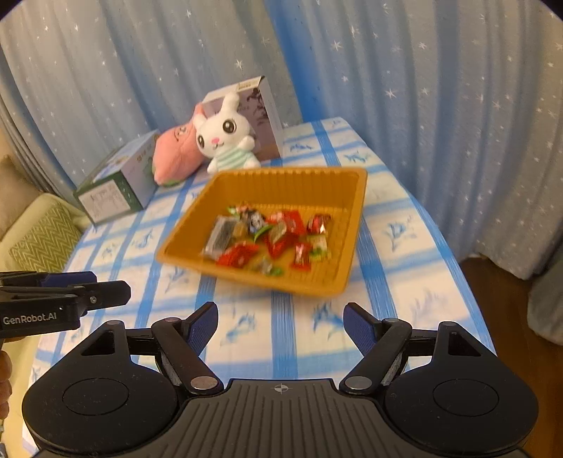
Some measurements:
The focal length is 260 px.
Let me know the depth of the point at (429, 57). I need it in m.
about 0.454 meters
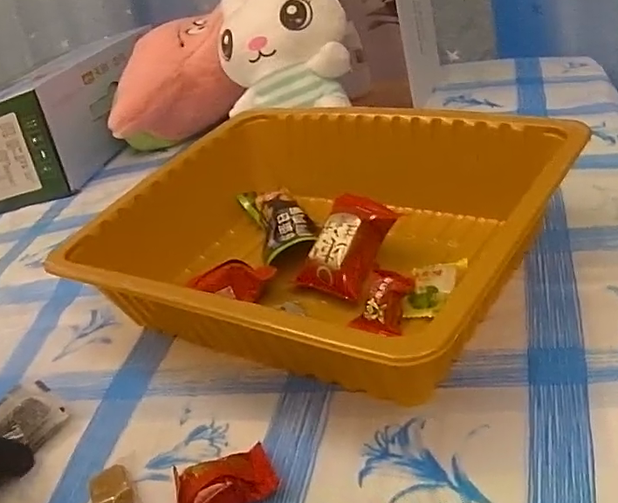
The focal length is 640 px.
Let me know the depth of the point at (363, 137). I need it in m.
about 0.447 meters
